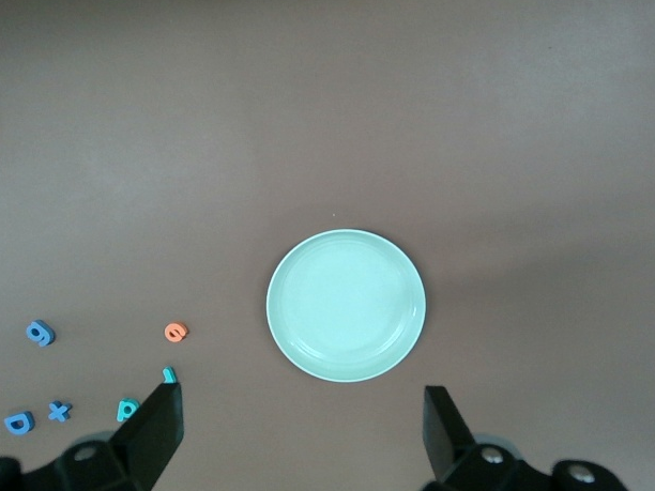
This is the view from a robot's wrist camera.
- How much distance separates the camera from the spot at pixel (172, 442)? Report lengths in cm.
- Around 14.1 cm.
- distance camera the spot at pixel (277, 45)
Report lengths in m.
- Roughly 0.489 m.
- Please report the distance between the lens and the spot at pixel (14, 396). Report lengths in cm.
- 57.2 cm or so.
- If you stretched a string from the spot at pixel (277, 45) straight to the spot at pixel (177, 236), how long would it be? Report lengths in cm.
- Around 26.6 cm, point to point.
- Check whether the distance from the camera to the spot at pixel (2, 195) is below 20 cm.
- No.
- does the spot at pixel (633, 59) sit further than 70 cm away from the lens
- No.
